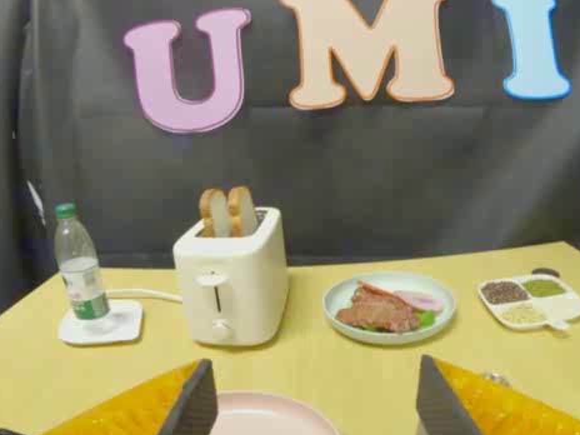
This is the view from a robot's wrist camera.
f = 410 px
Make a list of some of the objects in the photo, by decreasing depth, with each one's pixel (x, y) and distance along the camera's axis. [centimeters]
- colorful letter: [150, 44]; 80.3 cm
- bread slice: [243, 216]; 57.9 cm
- bread slice: [213, 204]; 57.6 cm
- plate of meat: [373, 308]; 56.4 cm
- plastic water bottle: [74, 249]; 51.0 cm
- white toaster: [233, 291]; 49.7 cm

